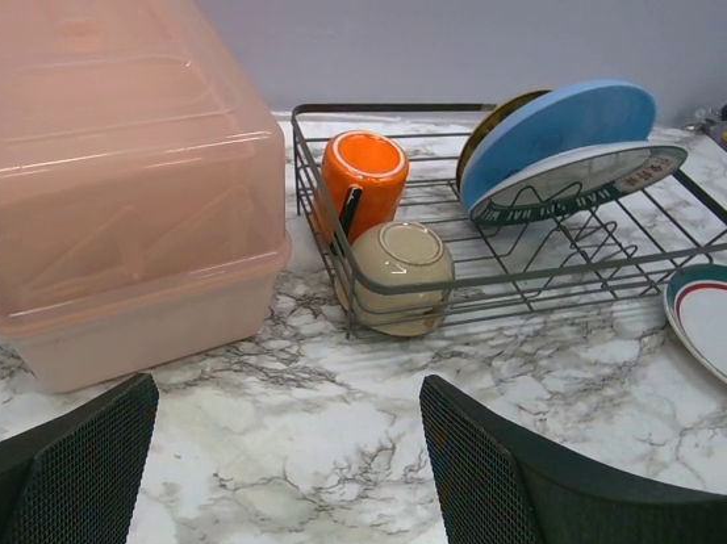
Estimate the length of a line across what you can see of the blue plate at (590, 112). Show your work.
Actual span ≈ 17.8 cm
Opposite edges: (466, 167), (649, 95)
Span in pixels = √((649 - 466)² + (167 - 95)²) = 197 px
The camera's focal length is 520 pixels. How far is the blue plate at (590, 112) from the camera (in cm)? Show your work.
Distance from the camera = focal length × actual span / span in pixels = 520 × 17.8 / 197 = 47.0 cm
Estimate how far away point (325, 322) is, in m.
0.496
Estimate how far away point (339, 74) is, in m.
0.693
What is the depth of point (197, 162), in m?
0.307
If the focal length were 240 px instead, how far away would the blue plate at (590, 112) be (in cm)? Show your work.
Distance from the camera = focal length × actual span / span in pixels = 240 × 17.8 / 197 = 21.7 cm
